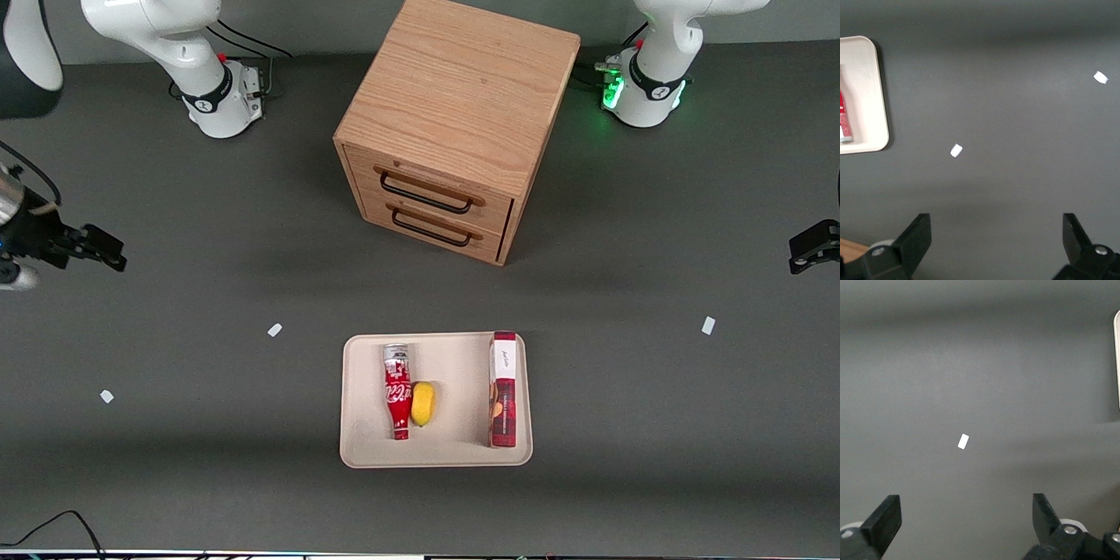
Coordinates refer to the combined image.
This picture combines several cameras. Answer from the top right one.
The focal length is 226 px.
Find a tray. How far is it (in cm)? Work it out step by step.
Pixel: (870, 88)
Opposite edges: (843, 38), (854, 152)
Span in pixels = √((854 - 843)² + (152 - 38)²) = 115 px
Physical span ≈ 27.3 cm
Depth = focal length · physical span / span in pixels = 226 · 27.3 / 115 = 53.7 cm
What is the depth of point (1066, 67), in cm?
52.4
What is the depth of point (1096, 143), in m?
0.536
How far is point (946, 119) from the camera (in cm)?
54.2
